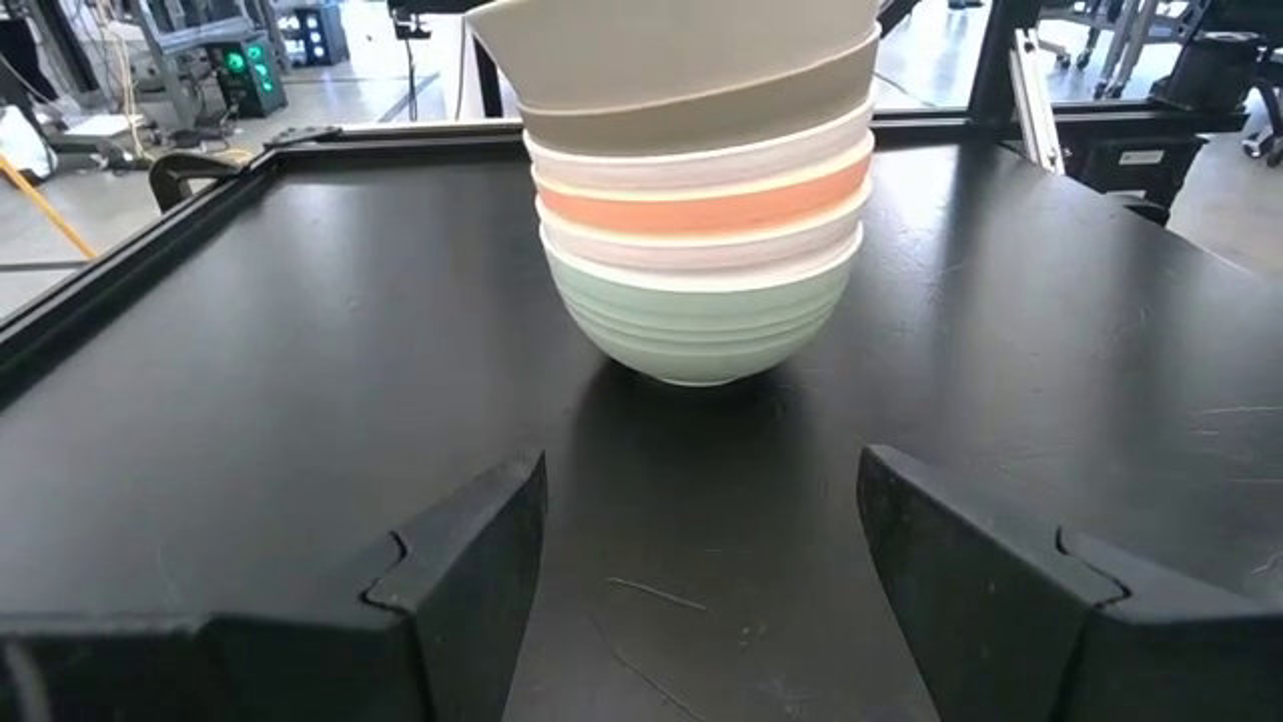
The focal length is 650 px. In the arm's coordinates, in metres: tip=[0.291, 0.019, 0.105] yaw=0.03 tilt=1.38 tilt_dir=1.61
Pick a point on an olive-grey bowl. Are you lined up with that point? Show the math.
Olive-grey bowl: at (702, 121)
Spot straight below the gripper: below the picture
Offset right in the picture: about 0.008 m
Offset up in the picture: about 0.133 m
Picture right, in the arm's axes = (cos(yaw), sin(yaw)) = (cos(0.03), sin(0.03)) = (1.000, 0.030)
Picture up, in the arm's axes = (-sin(yaw), cos(yaw)) = (-0.030, 1.000)
Move = offset right * picture right + offset up * picture up = 0.008 * (1.000, 0.030) + 0.133 * (-0.030, 1.000) = (0.004, 0.133) m
New position = tip + move = (0.291, 0.019) + (0.004, 0.133) = (0.295, 0.152) m
Distance to move = sqrt(0.004^2 + 0.133^2) = 0.133 m
Lined up (within 0.02 m)? 0.133 >= 0.02, so no
